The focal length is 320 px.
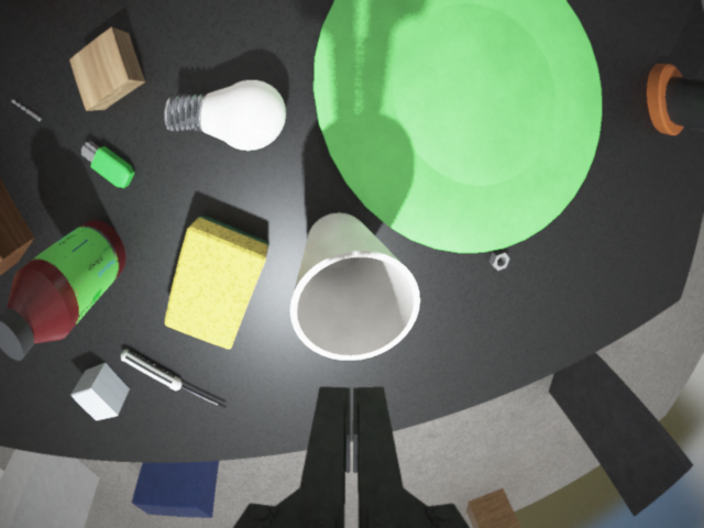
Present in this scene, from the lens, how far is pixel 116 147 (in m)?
0.194

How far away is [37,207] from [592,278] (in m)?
0.604

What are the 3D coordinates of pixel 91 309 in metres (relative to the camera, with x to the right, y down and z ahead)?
(-0.260, 0.046, 0.248)

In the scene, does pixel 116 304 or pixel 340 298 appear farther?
pixel 116 304

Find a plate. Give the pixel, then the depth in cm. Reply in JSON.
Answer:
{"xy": [459, 113], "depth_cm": 21.9}

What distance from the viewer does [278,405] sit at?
33.0 cm

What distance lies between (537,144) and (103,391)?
489 millimetres

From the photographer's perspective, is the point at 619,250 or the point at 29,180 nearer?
the point at 29,180

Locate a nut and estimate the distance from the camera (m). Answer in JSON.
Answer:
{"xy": [502, 262], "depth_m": 0.284}

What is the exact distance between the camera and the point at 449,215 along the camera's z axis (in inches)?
9.74

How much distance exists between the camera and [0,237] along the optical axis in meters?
0.163

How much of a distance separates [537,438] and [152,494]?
245.0 centimetres

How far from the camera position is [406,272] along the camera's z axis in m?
0.164

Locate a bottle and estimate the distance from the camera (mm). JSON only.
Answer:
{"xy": [59, 287], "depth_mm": 145}

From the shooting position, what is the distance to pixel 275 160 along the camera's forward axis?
8.71 inches

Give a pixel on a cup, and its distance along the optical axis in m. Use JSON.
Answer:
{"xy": [351, 292], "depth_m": 0.235}

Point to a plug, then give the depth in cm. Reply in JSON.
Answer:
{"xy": [108, 164], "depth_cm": 18.8}

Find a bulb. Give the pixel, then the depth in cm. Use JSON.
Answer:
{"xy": [230, 113], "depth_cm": 16.4}

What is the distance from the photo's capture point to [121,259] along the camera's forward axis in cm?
22.5

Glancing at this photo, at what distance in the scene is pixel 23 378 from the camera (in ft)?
0.894

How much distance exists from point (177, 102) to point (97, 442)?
20.04 inches

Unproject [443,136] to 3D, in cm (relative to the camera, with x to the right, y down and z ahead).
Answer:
(7.0, -9.6, 22.6)
